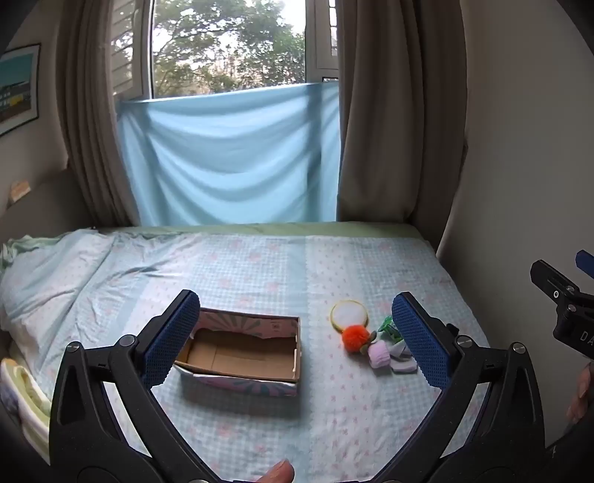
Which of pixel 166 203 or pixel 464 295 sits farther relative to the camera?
pixel 166 203

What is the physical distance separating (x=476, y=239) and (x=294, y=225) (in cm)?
82.6

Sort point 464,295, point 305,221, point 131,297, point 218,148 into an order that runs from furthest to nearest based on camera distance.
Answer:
1. point 305,221
2. point 218,148
3. point 464,295
4. point 131,297

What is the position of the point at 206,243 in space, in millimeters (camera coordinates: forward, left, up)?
(935, 393, -69)

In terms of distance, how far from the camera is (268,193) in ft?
4.04

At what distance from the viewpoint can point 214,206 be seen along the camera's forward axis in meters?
1.26

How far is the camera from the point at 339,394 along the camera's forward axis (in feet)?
1.43

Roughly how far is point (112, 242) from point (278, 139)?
1.03 metres

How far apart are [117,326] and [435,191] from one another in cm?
142.0

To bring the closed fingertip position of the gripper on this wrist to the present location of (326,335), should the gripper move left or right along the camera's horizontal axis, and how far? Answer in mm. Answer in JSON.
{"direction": "right", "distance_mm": 80}

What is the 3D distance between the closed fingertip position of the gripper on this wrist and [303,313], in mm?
568

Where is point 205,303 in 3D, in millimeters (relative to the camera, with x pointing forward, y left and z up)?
(677, 301, -248)

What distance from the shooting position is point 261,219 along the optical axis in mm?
1313

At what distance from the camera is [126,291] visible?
2.257 feet

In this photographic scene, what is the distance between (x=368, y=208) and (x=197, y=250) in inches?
31.13

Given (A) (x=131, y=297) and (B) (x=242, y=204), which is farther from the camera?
(B) (x=242, y=204)

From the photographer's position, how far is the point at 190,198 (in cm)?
123.8

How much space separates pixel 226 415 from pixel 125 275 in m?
0.72

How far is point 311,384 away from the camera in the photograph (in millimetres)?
466

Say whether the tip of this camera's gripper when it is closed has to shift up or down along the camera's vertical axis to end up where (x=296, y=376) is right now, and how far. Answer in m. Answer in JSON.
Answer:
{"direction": "down", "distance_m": 0.274}

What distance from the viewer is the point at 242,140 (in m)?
1.07

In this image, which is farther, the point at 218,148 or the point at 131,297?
the point at 218,148

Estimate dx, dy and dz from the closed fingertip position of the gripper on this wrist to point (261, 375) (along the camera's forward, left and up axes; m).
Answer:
(0.351, 0.090, -0.337)

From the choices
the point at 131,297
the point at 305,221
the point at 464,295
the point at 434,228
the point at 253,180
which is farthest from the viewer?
the point at 305,221

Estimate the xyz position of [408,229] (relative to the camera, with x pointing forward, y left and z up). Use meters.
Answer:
(1.004, -0.527, -0.011)

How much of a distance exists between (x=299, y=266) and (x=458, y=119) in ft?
3.04

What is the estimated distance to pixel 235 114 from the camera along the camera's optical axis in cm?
100.3
